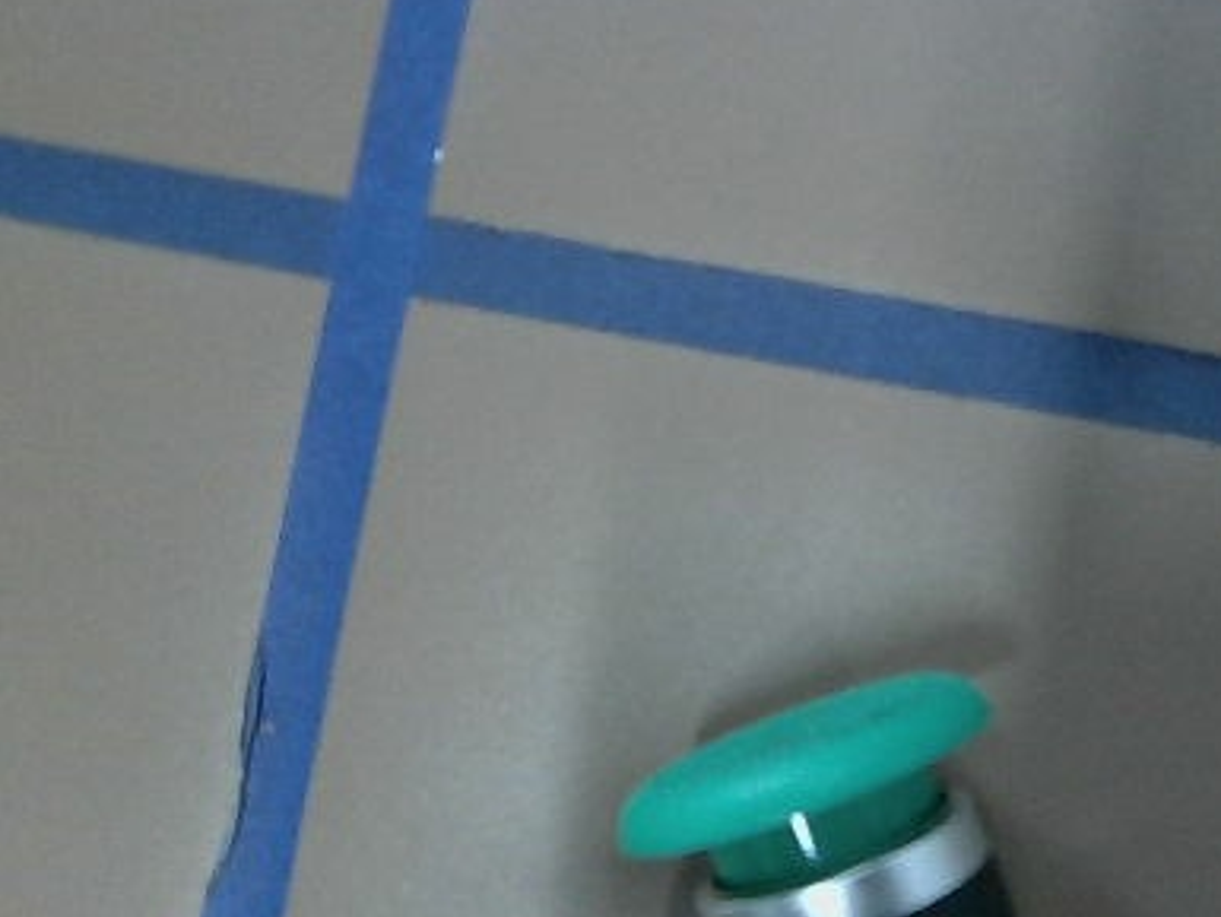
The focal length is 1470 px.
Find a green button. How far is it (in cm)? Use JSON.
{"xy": [819, 788], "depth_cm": 13.5}
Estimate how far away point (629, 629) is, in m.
0.172
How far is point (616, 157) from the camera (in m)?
0.174
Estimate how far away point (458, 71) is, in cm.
17.7
